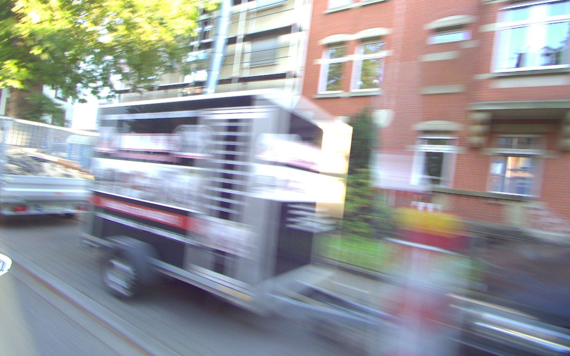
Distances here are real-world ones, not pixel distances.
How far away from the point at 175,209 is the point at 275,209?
47.1 inches

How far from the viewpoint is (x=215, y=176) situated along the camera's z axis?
9.51 ft

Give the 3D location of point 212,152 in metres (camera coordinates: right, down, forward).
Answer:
(-0.73, -0.32, 2.89)

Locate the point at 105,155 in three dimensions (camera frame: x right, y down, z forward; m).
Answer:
(-2.43, -0.40, 3.94)

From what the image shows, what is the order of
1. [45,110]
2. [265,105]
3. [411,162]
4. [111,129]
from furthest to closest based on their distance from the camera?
[411,162] > [45,110] > [111,129] > [265,105]

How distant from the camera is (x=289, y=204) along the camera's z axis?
296 centimetres

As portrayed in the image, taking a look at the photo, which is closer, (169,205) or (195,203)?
(195,203)

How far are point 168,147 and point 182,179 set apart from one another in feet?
1.48

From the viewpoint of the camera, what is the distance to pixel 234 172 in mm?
2749

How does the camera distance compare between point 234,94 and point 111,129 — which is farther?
point 111,129

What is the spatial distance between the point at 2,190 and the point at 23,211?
22.7 inches

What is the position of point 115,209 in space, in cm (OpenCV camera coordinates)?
(-222, 29, 380)

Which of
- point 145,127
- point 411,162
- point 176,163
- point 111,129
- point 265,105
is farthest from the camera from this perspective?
point 411,162

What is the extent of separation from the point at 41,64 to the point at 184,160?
29.1ft

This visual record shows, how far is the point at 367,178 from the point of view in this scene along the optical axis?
878 cm

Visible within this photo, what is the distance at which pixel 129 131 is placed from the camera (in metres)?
3.76

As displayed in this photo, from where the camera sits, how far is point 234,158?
2800 millimetres

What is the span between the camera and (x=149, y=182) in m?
3.44

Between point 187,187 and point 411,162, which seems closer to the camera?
point 187,187

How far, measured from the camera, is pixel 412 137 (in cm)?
1077

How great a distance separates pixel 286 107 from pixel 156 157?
1682 mm

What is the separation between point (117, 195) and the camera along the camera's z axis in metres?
3.80

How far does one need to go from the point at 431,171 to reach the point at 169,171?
49.3 ft
